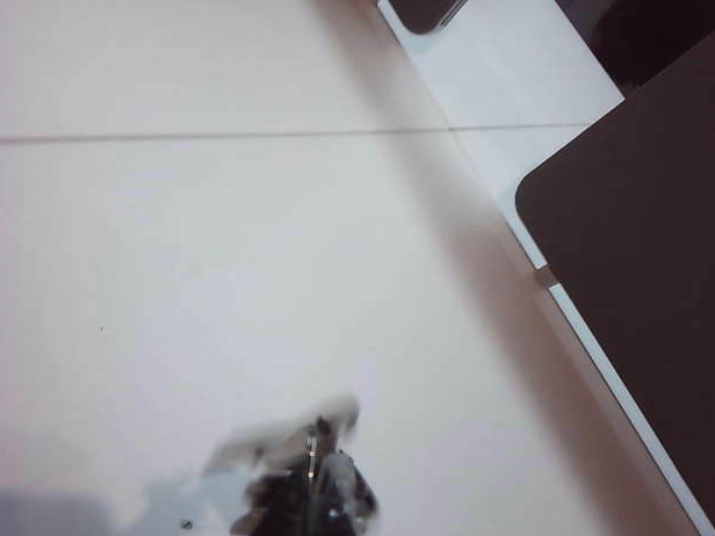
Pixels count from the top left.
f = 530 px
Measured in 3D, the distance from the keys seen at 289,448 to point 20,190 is 20.9 cm.
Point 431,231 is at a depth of 49.6 cm.
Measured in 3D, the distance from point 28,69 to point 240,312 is 19.9 cm.
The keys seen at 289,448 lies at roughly 31.4 cm from the camera.
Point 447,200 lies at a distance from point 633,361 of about 24.0 cm.
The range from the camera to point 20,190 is 29.4 cm.
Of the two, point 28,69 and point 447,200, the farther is point 447,200.
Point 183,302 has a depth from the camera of 31.9 cm.
